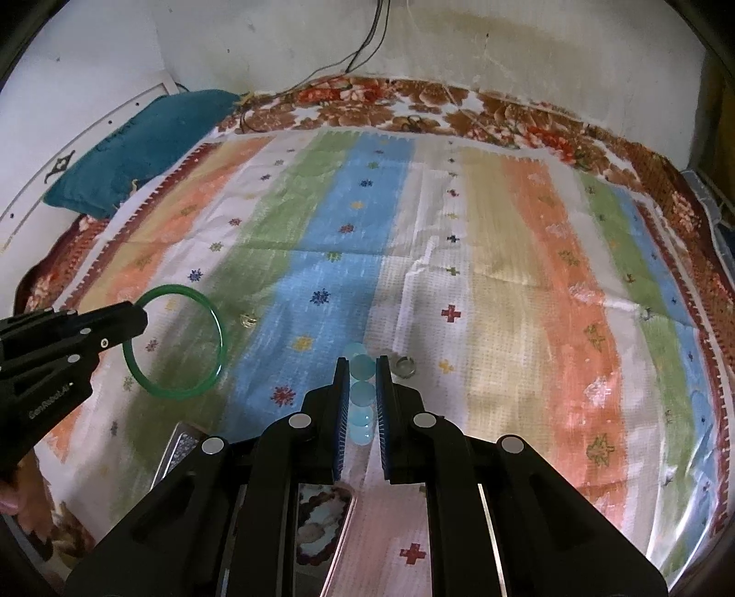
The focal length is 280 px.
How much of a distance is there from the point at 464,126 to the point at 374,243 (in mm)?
474

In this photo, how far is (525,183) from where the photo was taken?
440mm

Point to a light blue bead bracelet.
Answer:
[361, 400]

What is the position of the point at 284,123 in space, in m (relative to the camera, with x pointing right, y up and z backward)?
(-0.224, 0.480, -0.634)

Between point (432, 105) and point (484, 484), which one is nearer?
point (484, 484)

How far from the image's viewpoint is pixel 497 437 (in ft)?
0.672

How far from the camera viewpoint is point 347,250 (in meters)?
0.342

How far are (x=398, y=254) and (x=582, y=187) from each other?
0.480 m

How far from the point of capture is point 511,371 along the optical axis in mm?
240

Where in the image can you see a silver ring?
[404,366]

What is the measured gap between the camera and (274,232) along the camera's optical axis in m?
0.372

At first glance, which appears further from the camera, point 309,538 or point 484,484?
point 309,538

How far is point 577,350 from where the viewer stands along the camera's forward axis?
24.4 centimetres

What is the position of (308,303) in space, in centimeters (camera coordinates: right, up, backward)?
(-6.2, -0.3, -30.0)

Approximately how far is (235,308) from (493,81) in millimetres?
887

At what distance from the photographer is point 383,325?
0.276 m

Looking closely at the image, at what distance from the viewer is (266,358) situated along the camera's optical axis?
0.862 feet

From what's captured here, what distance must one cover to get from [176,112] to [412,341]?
0.921 metres

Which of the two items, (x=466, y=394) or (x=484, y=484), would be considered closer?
(x=484, y=484)
